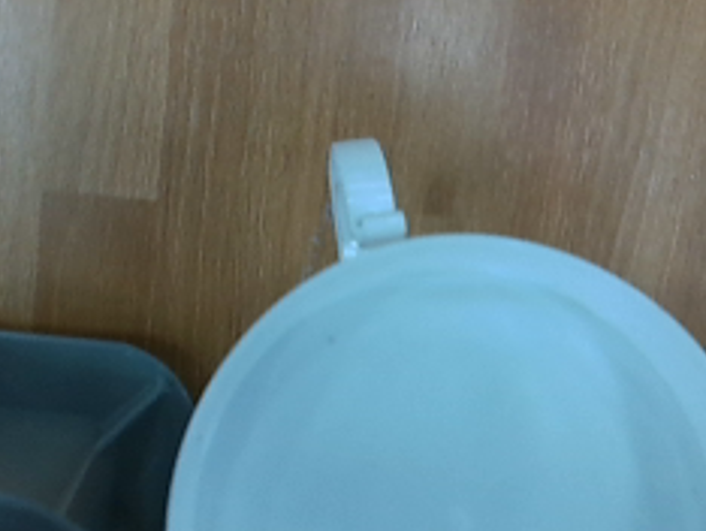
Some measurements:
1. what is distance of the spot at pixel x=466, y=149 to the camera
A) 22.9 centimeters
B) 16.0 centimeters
A
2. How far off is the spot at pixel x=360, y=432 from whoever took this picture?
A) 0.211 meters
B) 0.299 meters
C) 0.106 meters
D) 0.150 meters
C
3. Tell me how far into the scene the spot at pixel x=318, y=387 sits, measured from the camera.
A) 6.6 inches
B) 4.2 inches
B
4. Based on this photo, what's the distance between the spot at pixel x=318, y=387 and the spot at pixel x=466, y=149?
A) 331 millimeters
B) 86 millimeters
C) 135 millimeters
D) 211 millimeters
C
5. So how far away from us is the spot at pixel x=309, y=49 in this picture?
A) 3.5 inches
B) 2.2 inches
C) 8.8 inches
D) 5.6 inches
C
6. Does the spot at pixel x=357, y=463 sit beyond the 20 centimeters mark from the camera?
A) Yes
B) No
B
